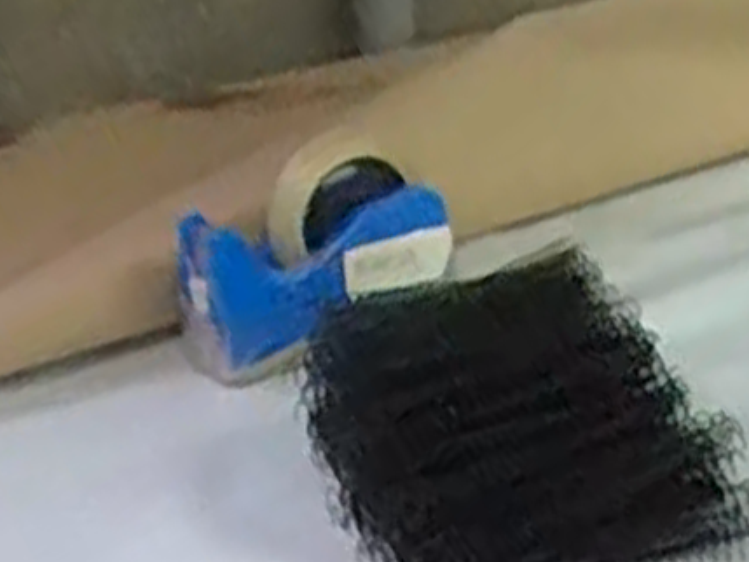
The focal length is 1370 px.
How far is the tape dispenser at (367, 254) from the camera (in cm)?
78.2
